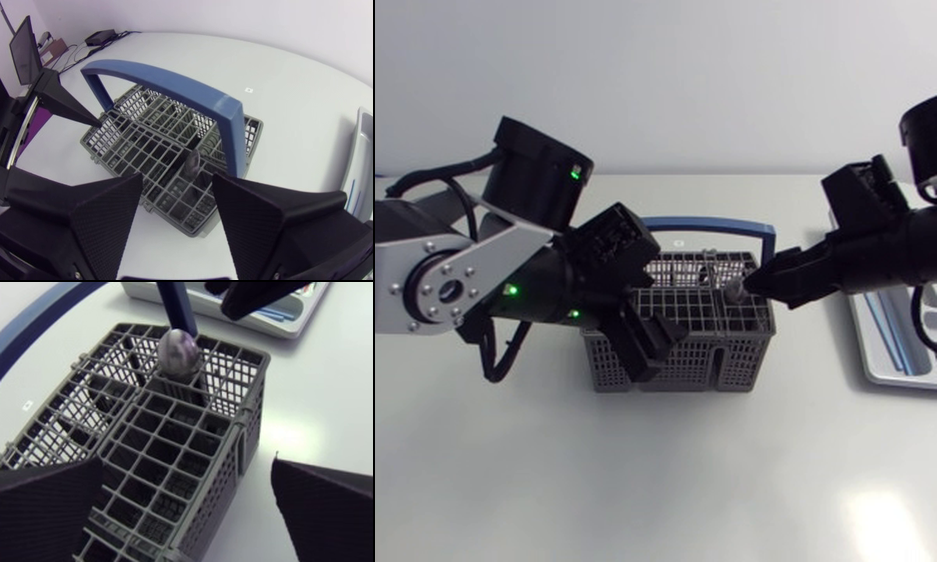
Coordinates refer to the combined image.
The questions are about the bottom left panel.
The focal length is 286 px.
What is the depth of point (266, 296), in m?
0.124
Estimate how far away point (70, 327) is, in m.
0.500
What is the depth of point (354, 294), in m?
0.443
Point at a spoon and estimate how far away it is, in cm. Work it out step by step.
Location: (179, 350)
Opposite edges: (179, 329), (179, 377)
Apparent span = 377 − 329 = 48 px
Real span ≈ 3.3 cm
Depth = focal length × real span / apparent span = 286 × 3.3 / 48 = 19.7 cm
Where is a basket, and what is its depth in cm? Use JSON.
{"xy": [140, 465], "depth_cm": 17.0}
